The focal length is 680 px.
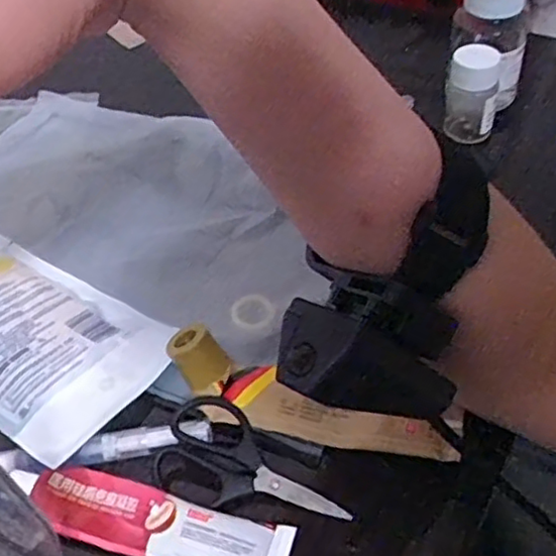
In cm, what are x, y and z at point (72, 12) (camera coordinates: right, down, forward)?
(-4.9, -6.3, 15.9)

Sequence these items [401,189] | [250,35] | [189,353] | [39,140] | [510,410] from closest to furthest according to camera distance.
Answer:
[250,35]
[401,189]
[510,410]
[189,353]
[39,140]

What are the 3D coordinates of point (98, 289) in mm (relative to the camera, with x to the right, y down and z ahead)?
(-102, 6, 385)

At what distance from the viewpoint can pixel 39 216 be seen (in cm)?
41.9

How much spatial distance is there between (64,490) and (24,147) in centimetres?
26.8

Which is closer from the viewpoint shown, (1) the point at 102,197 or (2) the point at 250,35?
(2) the point at 250,35

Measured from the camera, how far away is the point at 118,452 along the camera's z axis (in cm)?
30.9

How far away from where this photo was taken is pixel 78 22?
0.16 m

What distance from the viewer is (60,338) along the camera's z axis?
13.68 inches

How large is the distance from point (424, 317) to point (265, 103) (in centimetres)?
8.9

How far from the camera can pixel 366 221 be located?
0.22m

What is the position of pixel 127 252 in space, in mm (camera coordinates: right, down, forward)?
(-89, -15, 402)

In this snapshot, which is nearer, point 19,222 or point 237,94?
point 237,94

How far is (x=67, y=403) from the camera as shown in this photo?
1.047ft

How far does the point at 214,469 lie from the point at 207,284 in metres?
0.12

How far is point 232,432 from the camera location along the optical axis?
1.021 feet

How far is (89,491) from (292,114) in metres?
0.19

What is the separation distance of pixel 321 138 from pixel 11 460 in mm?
208

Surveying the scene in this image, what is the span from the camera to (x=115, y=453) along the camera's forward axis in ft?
1.01

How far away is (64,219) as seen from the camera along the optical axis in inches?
16.34

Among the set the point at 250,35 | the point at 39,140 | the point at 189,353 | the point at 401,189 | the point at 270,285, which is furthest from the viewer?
the point at 39,140

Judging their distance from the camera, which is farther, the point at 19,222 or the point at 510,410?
the point at 19,222

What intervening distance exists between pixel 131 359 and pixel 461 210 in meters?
0.19
